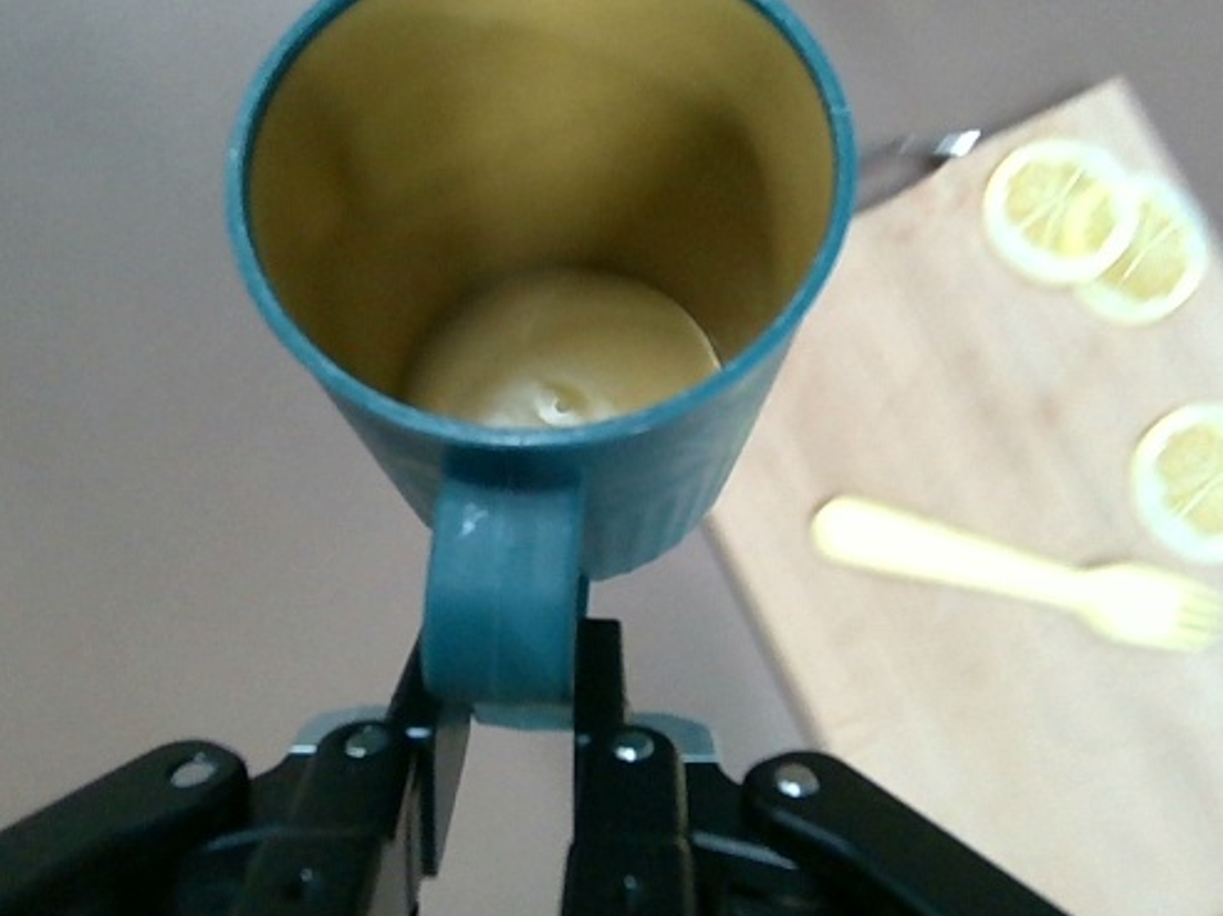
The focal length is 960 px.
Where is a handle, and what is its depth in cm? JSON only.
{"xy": [875, 535], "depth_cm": 37.4}
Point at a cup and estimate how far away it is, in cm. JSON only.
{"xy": [543, 157], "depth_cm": 17.0}
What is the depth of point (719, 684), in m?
0.383
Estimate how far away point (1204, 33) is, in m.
0.425
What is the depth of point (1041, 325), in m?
0.391
